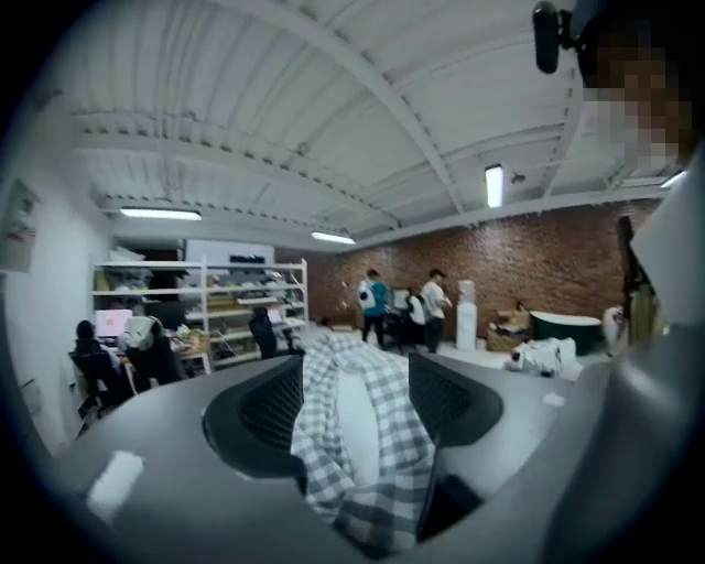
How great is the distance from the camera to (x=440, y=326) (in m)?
2.118

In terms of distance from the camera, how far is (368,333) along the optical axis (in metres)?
2.815

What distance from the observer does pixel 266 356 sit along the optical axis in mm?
1545
